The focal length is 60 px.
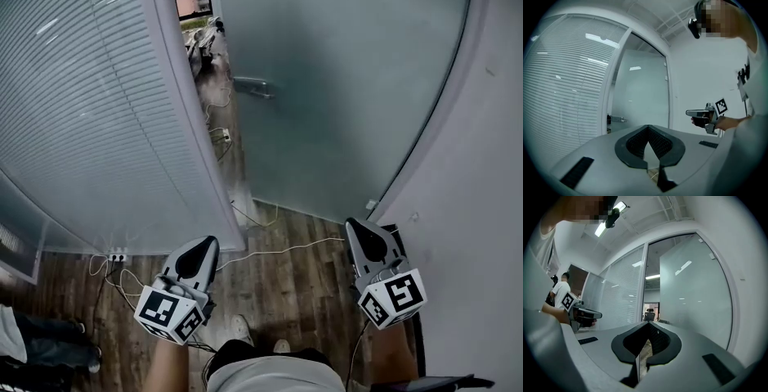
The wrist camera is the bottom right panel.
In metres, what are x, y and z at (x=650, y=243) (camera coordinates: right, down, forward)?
(0.049, -0.652, 0.616)

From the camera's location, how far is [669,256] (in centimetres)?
50.8

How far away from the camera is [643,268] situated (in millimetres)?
546

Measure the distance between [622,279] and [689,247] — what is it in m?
0.851

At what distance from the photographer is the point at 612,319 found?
0.660 m

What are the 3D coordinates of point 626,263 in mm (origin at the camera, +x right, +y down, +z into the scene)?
(-285, -422, 749)

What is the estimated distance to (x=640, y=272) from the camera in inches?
22.15

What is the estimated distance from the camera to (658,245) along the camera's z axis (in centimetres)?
59.5

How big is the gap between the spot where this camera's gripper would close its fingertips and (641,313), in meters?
0.400

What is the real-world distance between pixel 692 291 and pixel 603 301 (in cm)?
120.4

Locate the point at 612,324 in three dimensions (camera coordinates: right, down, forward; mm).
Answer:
(-444, 407, 645)

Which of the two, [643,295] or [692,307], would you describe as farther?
[643,295]

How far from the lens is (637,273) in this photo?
588mm

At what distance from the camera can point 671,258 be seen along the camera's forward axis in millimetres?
491

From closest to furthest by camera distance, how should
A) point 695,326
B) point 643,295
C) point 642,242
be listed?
point 695,326
point 643,295
point 642,242

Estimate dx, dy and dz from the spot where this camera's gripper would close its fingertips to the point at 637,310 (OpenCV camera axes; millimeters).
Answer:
(-70, 99, 380)

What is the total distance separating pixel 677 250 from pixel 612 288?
0.962 m

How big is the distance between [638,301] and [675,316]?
12.90 inches

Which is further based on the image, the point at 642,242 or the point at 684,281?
the point at 642,242

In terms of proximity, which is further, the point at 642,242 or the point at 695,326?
the point at 642,242

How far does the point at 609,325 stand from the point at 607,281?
0.746 m

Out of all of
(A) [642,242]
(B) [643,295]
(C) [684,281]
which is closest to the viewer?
(C) [684,281]

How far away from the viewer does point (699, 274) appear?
0.341 metres

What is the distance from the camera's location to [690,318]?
1.054 ft

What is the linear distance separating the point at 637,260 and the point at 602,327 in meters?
1.185

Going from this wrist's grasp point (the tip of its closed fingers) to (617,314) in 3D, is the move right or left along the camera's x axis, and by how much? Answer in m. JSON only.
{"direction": "left", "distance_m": 0.350}

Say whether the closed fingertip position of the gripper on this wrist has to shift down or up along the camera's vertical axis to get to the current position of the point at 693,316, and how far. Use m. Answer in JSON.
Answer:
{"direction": "down", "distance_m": 0.103}
